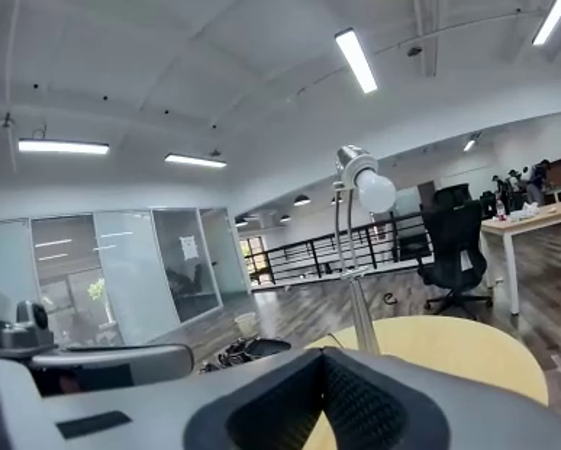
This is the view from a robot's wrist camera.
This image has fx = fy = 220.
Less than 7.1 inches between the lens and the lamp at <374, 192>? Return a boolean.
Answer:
false
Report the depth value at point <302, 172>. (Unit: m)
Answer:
4.650 meters
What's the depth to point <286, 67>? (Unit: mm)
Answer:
3129 millimeters
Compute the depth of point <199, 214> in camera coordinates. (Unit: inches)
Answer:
201.3 inches
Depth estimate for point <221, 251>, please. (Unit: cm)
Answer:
547.7 centimeters
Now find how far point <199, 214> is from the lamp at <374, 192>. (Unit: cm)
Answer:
524.8 centimeters
